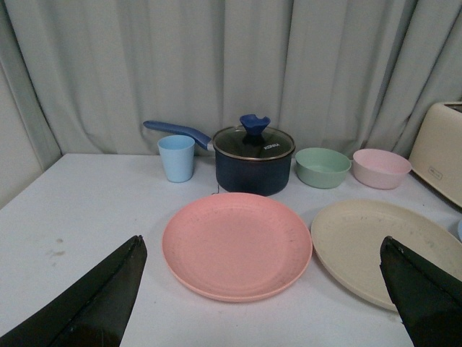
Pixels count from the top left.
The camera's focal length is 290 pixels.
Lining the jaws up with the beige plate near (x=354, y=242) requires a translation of 19.0 centimeters to the right and 25.2 centimeters down.
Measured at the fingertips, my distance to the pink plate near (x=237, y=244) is 36.9 centimeters.
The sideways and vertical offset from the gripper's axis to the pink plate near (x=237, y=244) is 0.2 centimeters to the right and 25.4 centimeters down.
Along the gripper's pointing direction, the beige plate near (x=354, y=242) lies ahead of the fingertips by 27.0 centimeters.
